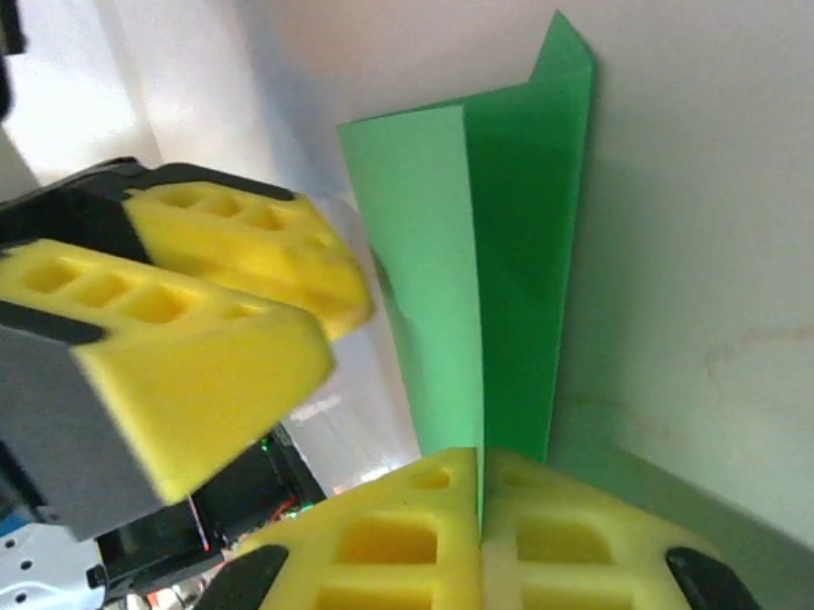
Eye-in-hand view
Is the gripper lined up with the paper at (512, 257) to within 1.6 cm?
No
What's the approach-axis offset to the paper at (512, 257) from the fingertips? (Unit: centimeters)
0.9 cm
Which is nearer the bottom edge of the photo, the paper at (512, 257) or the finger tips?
The finger tips
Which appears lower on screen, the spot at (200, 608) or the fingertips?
The spot at (200, 608)
